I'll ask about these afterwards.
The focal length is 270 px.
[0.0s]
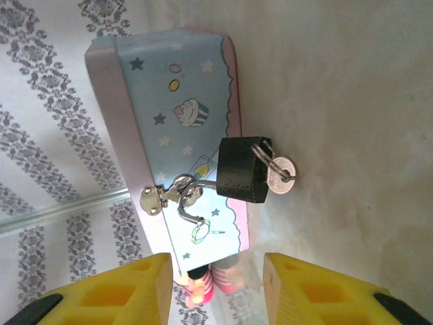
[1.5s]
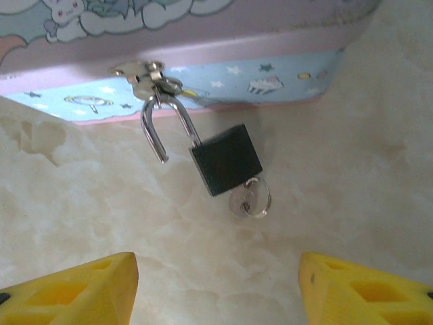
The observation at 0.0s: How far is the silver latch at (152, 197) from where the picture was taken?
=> The depth of the silver latch at (152, 197) is 162 millimeters.
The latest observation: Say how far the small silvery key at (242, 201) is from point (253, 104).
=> The actual distance between the small silvery key at (242, 201) and point (253, 104) is close to 56 millimeters.
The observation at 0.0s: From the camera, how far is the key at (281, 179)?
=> The z-distance from the camera to the key at (281, 179) is 121 millimeters.
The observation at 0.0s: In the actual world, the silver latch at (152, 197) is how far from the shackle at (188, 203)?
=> Straight-line distance, the silver latch at (152, 197) to the shackle at (188, 203): 24 millimeters.
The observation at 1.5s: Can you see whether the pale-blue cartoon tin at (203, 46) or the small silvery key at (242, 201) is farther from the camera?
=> In terms of distance to the camera, between the pale-blue cartoon tin at (203, 46) and the small silvery key at (242, 201) the larger belongs to the small silvery key.
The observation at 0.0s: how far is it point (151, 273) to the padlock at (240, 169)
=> As the crow flies, point (151, 273) to the padlock at (240, 169) is 70 millimeters.
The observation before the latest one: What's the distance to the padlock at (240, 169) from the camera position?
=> In camera coordinates, the padlock at (240, 169) has a depth of 132 millimeters.
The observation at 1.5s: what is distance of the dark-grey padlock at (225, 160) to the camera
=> Relative to the camera, the dark-grey padlock at (225, 160) sits at a depth of 137 millimeters.
